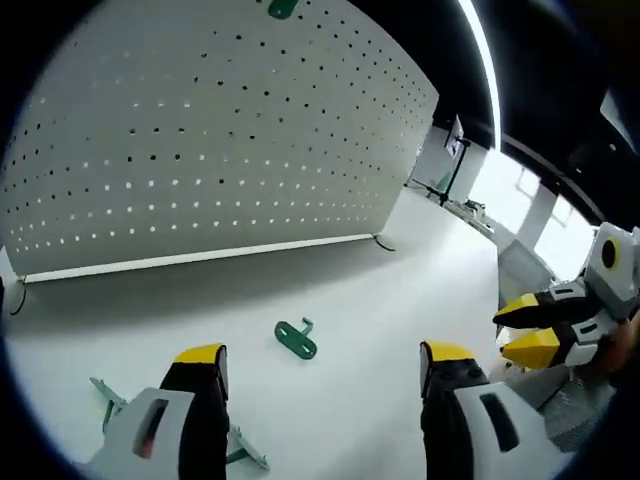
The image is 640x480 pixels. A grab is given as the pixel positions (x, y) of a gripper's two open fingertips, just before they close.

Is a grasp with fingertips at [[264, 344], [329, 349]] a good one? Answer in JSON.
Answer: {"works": false, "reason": "slips"}

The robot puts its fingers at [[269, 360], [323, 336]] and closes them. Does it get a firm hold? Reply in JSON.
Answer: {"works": true}

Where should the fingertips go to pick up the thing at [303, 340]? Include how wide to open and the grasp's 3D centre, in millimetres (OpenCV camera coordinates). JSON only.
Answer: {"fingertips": [[279, 359], [305, 330]], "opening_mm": 44, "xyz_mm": [-26, 91, 180]}

